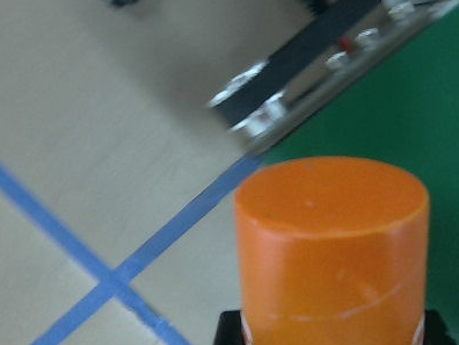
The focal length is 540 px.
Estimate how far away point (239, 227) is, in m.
0.125
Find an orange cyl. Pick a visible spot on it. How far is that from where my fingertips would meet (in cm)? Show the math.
Where the fingertips would meet: pixel (327, 341), depth ≈ 16.0 cm
Orange cyl: pixel (333, 228), depth ≈ 11.3 cm
Ahead = object depth - fingertip depth = 11.3 - 16.0 = -4.7 cm
Right of the fingertips ≈ -0.2 cm
Down from the fingertips ≈ -4.1 cm
Straight-line distance = √(ahead² + right² + down²) = √((-4.7)² + (-0.2)² + (-4.1)²) = 6.2 cm
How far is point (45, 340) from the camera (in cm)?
28.3
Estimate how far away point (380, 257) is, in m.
0.114
